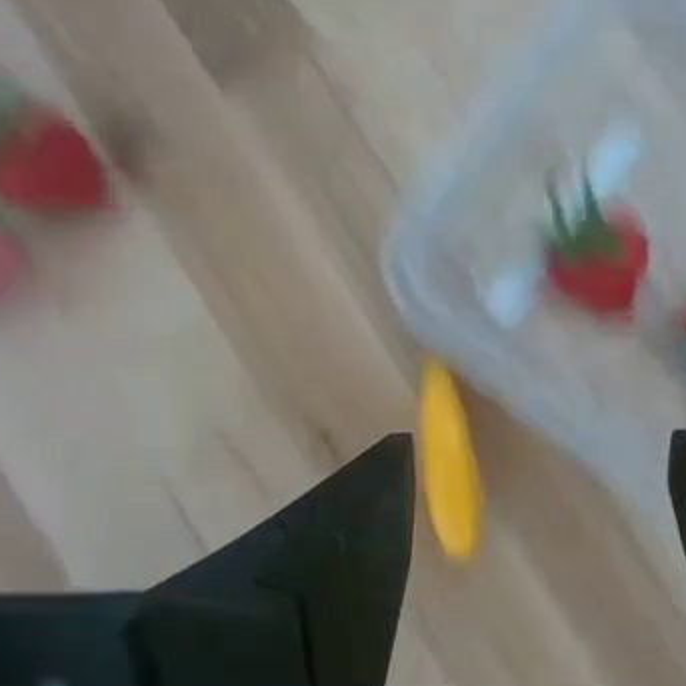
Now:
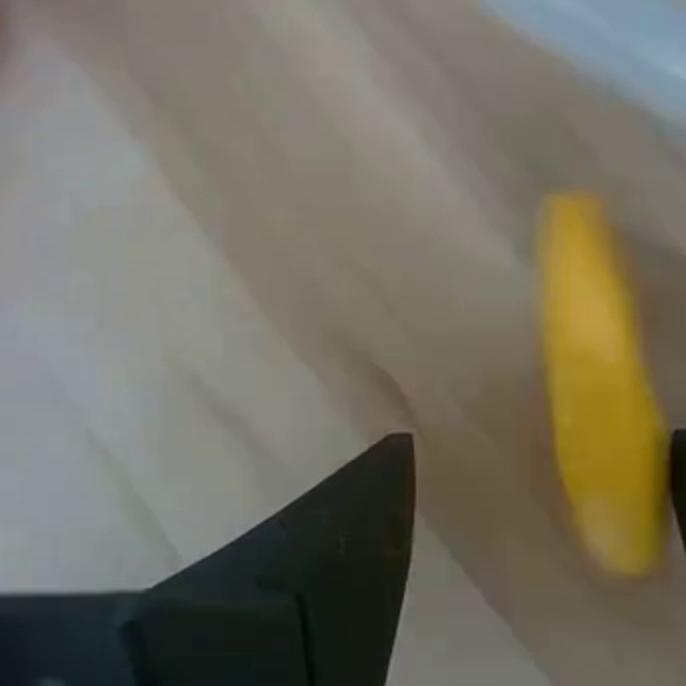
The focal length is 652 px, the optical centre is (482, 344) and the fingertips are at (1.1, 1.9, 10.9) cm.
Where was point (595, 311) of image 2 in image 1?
[449, 426]
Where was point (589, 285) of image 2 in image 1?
[447, 412]
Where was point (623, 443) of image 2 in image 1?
[460, 488]
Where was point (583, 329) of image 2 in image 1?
[444, 436]
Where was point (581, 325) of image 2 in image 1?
[443, 433]
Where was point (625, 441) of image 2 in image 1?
[461, 487]
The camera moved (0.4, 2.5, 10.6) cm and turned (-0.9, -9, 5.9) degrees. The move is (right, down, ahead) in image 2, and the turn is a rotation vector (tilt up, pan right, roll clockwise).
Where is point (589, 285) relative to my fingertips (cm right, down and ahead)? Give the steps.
In image 1: (447, 412)
Lens distortion: small
Without the rotation = (447, 412) rotated by (0.9, 9, -5.9) degrees = (556, 400)
Parallax in y = 400 - 285 = 115 px
Pixels from centre = 400 - 344 = 56 px
Depth = (focal length * move down - pixels from centre * move ahead) / parallax = (652 * 2.5 - 56 * 10.6) / 115 = (1630 - 593.6) / 115 = 1036.4 / 115 = 9.0 cm
Right of the camera = (x - centre x) * depth / focal length = (589 - 482) * 9.0 / 652 = 1.5 cm
Down from the camera = (y - centre y) * depth / focal length = (285 - 344) * 9.0 / 652 = -0.8 cm
From the fingertips = (right, down, depth) - fingertips = (1.5, -0.8, 9.0) - (1.1, 1.9, 10.9) = (0.4, -2.7, -1.9) cm
Between the fingers? no
